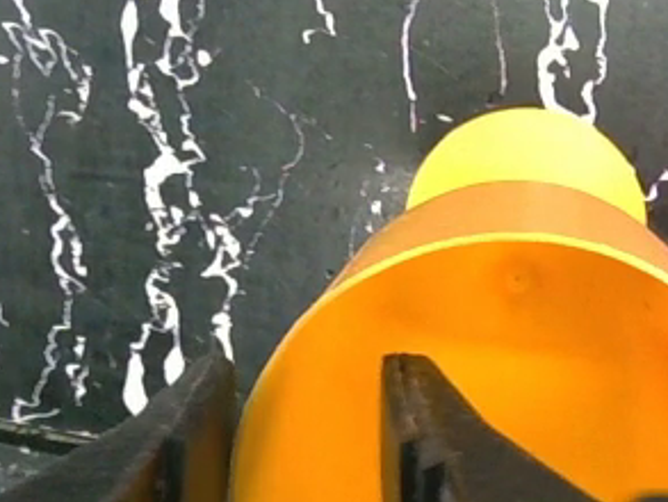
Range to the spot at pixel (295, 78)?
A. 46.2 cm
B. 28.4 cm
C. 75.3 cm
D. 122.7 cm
B
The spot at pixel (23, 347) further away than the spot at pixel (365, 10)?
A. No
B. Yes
B
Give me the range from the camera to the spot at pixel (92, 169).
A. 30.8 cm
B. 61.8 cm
A
